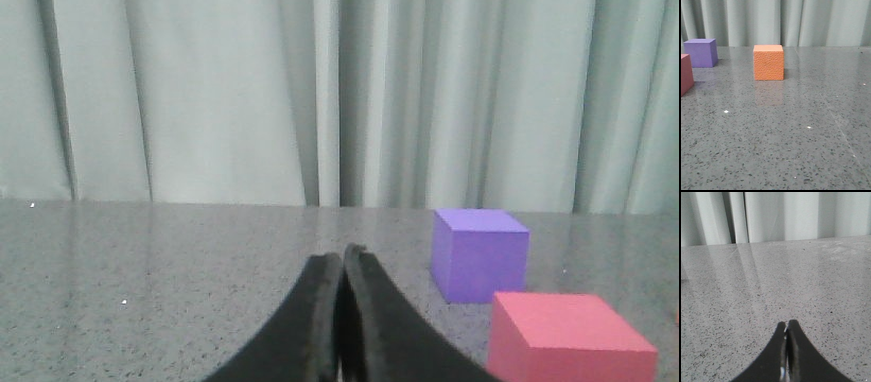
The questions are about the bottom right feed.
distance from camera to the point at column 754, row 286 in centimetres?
36.6 centimetres.
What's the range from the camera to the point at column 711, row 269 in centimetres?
46.7 centimetres.
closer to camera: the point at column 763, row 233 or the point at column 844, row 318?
The point at column 844, row 318.
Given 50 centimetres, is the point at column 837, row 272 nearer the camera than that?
Yes.
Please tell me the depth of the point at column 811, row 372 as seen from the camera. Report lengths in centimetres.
6.5 centimetres.
